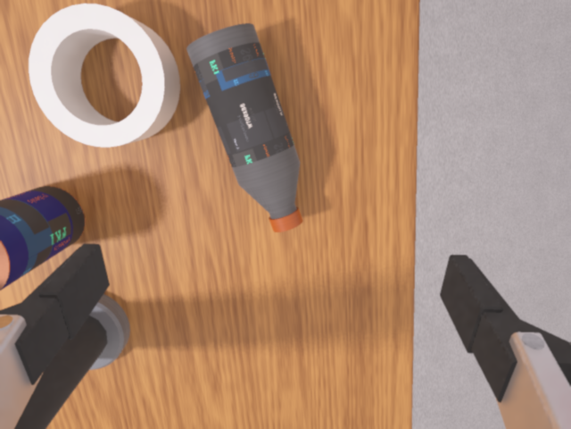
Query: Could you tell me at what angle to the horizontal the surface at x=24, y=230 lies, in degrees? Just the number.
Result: 90
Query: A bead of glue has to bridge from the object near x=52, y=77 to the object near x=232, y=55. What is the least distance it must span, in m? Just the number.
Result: 0.021
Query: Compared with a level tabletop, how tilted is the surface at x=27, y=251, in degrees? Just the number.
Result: 90
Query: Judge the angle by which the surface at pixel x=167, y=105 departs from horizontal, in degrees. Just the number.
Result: 90
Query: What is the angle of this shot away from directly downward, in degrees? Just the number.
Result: 16
